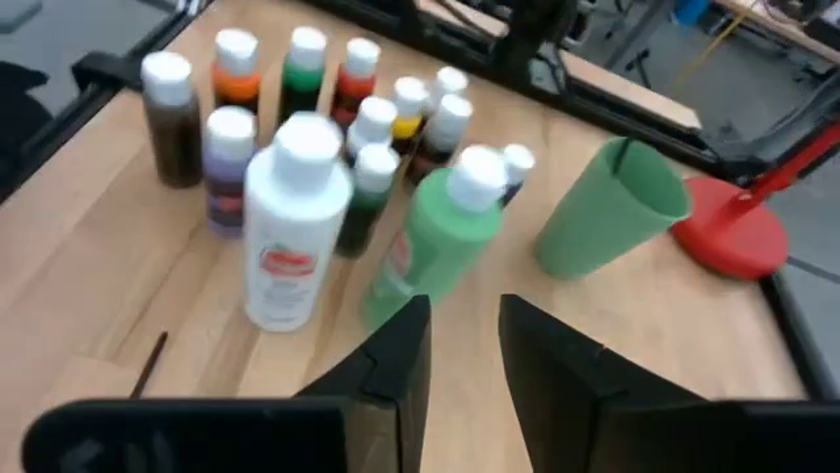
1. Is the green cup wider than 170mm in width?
No.
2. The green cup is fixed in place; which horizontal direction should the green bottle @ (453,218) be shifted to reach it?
Right.
